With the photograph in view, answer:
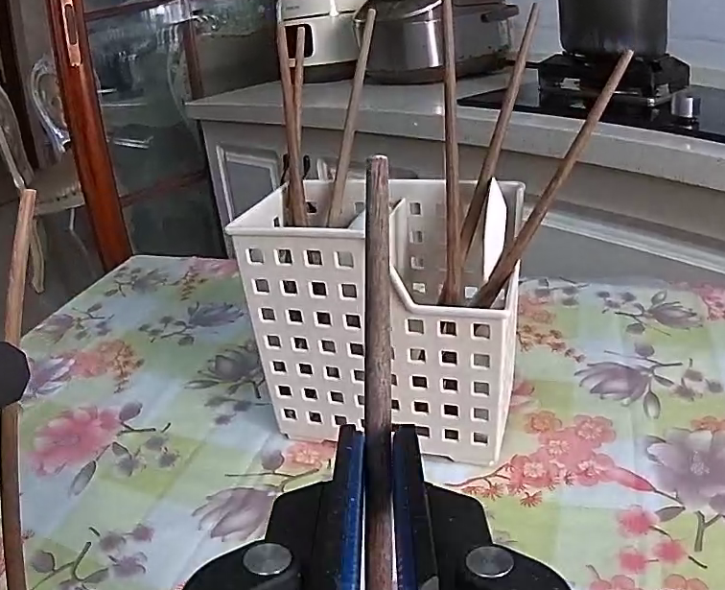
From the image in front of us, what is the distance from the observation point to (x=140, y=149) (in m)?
1.483

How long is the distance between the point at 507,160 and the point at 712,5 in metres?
0.644

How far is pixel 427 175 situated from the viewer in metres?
0.918

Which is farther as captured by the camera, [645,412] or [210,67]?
[210,67]

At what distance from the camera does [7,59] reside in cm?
462.5

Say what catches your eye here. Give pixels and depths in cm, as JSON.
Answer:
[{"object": "white perforated utensil holder", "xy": [321, 323], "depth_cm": 32.1}]

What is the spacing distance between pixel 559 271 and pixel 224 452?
58.6 cm

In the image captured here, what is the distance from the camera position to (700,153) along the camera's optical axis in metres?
0.565

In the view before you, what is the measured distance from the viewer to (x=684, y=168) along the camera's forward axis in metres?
0.585

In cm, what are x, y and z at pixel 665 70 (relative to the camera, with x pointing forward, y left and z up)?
(79.6, -47.3, 35.4)

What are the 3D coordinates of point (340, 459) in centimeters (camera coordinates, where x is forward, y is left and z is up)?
(10.8, 0.4, -3.1)

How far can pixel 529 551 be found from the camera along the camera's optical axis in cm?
27.7

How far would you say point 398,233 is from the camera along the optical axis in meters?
0.348

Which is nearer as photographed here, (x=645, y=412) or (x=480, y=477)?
(x=480, y=477)

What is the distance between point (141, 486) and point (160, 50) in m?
1.395

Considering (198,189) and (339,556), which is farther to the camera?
(198,189)

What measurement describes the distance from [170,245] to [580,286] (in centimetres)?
135.3

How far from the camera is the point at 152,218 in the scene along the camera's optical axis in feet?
5.141
